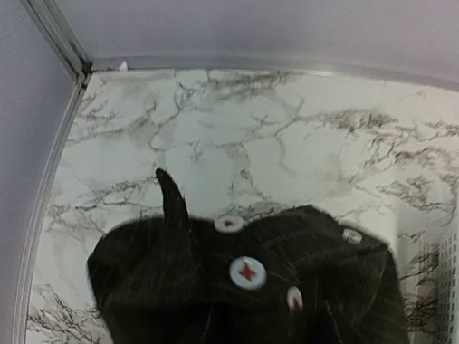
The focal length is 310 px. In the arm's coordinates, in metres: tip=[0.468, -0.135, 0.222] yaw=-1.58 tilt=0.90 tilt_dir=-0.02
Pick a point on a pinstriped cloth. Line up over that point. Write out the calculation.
Pinstriped cloth: pixel (205, 337)
Where the gripper would land: (267, 312)
Error right in the picture ≈ -0.017 m
Error up in the picture ≈ -0.004 m
Picture right, in the arm's axes = (cos(yaw), sin(yaw)) = (cos(-1.58), sin(-1.58)) = (-0.009, -1.000)
Picture up, in the arm's axes = (-sin(yaw), cos(yaw)) = (1.000, -0.009)
Move = error right * picture right + error up * picture up = -0.017 * (-0.009, -1.000) + (-0.004) * (1.000, -0.009) = (-0.004, 0.017) m
New position = tip + move = (0.468, -0.135) + (-0.004, 0.017) = (0.464, -0.118) m
Distance to move = sqrt((-0.004)^2 + 0.017^2) = 0.017 m
Lined up before moving (within 0.02 m)? 0.017 < 0.02, so yes
